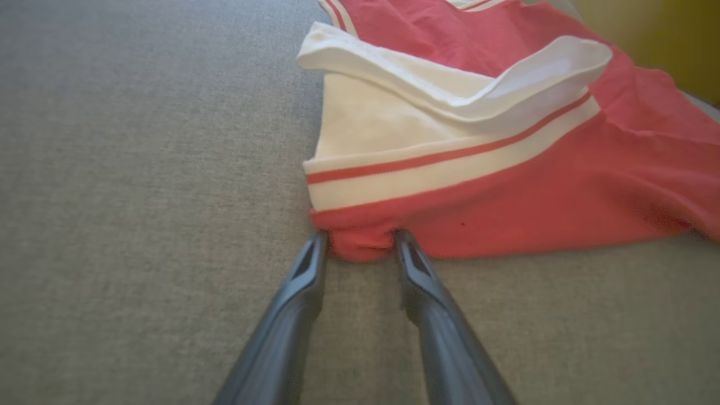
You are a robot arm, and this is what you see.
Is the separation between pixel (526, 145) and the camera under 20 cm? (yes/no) yes
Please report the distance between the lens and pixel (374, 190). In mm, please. 98 mm, roughly.
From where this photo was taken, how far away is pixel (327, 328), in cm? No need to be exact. I'd say 9 cm.
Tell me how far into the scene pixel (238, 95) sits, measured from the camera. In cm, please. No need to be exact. Close to 13 cm.
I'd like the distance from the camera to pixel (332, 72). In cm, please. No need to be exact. It's about 11 cm away.
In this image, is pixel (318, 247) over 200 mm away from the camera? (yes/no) no
